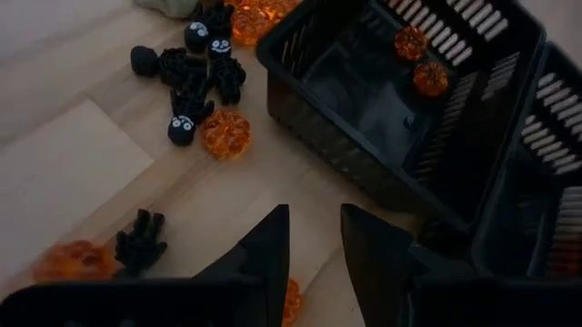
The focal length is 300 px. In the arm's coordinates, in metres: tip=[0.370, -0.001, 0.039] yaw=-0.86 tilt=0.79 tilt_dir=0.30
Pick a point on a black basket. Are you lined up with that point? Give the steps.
Black basket: at (419, 149)
Where the gripper would land if it went straight down: (282, 232)
Error right in the picture: about 0.086 m
Error up in the picture: about 0.054 m
Picture right, in the arm's axes = (cos(yaw), sin(yaw)) = (cos(-0.86), sin(-0.86)) = (0.652, -0.758)
Picture up, in the arm's axes = (-sin(yaw), cos(yaw)) = (0.758, 0.652)
Move = error right * picture right + error up * picture up = 0.086 * (0.652, -0.758) + 0.054 * (0.758, 0.652) = (0.097, -0.030) m
New position = tip + move = (0.370, -0.001) + (0.097, -0.030) = (0.467, -0.031) m
Length of the move = sqrt(0.097^2 + (-0.030)^2) = 0.102 m
Lined up (within 0.02 m)? 0.102 >= 0.02, so no
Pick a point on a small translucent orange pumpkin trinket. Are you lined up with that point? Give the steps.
Small translucent orange pumpkin trinket: at (225, 126)
Where the gripper would land if it went straight down: (282, 232)
Error right in the picture: about -0.034 m
Error up in the picture: about 0.048 m
Picture right, in the arm's axes = (cos(yaw), sin(yaw)) = (cos(-0.86), sin(-0.86)) = (0.652, -0.758)
Picture up, in the arm's axes = (-sin(yaw), cos(yaw)) = (0.758, 0.652)
Move = error right * picture right + error up * picture up = -0.034 * (0.652, -0.758) + 0.048 * (0.758, 0.652) = (0.014, 0.057) m
New position = tip + move = (0.370, -0.001) + (0.014, 0.057) = (0.384, 0.056) m
Length of the move = sqrt(0.014^2 + 0.057^2) = 0.059 m
Lined up (within 0.02 m)? 0.059 >= 0.02, so no
